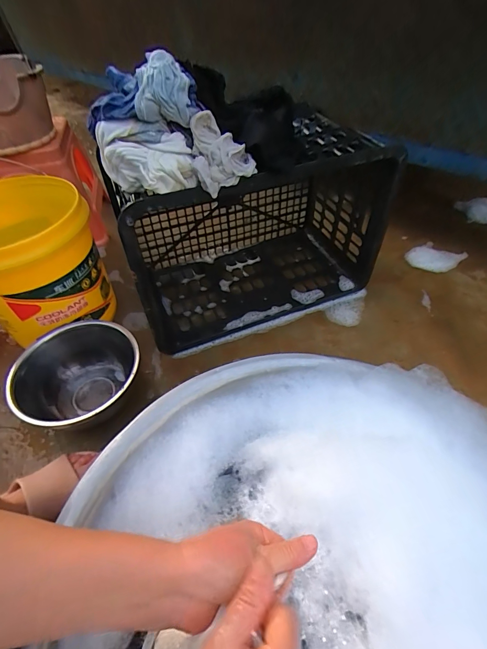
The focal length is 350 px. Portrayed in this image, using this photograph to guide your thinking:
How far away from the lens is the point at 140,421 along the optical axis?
0.437 meters

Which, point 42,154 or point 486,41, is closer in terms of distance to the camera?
point 486,41

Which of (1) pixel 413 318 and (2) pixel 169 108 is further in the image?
(1) pixel 413 318

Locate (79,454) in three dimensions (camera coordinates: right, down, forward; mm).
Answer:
(-257, 204, 544)

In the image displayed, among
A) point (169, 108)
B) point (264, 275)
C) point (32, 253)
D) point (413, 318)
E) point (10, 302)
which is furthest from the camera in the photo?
point (264, 275)

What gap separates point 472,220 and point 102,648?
121.8 centimetres

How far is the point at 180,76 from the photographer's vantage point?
0.428m

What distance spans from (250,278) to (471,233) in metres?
0.652

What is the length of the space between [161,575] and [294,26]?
0.937 metres

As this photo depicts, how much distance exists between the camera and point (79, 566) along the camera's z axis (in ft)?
0.746

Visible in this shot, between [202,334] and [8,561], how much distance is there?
518mm

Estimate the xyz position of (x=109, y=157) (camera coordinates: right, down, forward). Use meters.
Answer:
(-0.182, -0.226, 0.471)

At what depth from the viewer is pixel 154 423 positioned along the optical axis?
0.439 metres

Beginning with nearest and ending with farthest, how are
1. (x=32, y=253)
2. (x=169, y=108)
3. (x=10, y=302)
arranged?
1. (x=169, y=108)
2. (x=32, y=253)
3. (x=10, y=302)

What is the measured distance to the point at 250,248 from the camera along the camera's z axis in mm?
906

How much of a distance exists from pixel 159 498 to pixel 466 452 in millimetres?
348

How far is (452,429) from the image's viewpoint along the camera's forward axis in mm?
396

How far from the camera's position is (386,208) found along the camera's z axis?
2.140ft

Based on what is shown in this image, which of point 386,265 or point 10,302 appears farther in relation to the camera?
point 386,265

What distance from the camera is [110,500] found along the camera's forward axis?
39.6 cm

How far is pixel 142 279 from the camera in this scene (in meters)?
0.561

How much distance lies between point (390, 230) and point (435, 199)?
0.267m

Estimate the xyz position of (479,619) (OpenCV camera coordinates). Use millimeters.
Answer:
(208, 260, 306)
